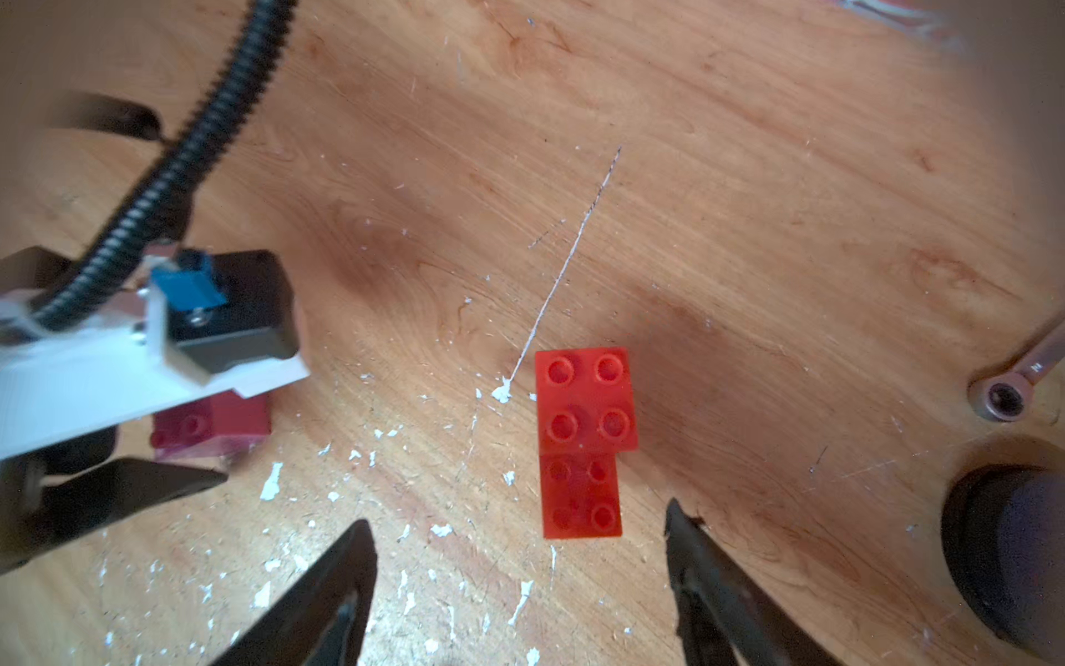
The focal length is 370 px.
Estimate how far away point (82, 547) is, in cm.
21.1
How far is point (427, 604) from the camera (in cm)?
19.5
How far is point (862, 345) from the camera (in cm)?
21.7
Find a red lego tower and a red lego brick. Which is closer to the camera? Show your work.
Red lego tower: pixel (586, 414), depth ~ 12.2 cm
Red lego brick: pixel (219, 424), depth ~ 19.1 cm
Comparison: 12.2 < 19.1
Answer: red lego tower
